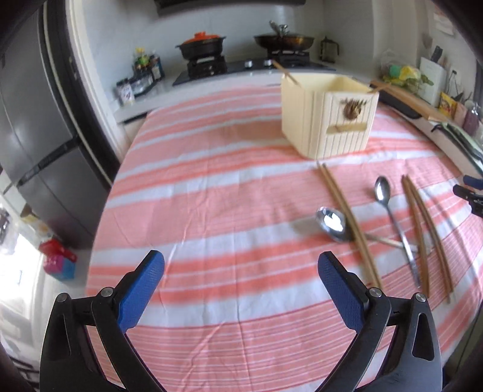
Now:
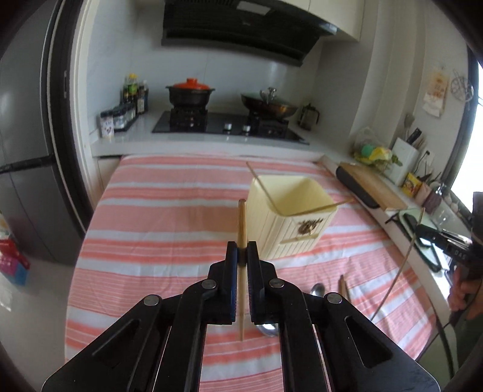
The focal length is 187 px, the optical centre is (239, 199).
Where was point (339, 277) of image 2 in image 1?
[400, 177]
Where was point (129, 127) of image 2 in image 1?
[148, 91]
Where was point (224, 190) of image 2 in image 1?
[257, 110]
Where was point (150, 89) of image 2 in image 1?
[161, 56]
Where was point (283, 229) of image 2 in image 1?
[326, 110]
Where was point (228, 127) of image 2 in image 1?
[249, 64]
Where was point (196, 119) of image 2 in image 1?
[214, 66]
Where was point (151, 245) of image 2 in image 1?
[184, 165]
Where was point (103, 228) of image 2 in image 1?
[132, 168]
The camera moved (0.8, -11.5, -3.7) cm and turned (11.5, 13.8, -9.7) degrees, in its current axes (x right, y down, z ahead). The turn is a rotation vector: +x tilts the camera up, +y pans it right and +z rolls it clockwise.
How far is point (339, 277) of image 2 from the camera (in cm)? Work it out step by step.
Same point in image 1: (400, 177)
Lens distortion: too large to triangulate
Depth by eye ≈ 35.5 cm
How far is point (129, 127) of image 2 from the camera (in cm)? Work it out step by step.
Same point in image 1: (148, 91)
Lens distortion: too large to triangulate
Depth by eye ≈ 69.8 cm
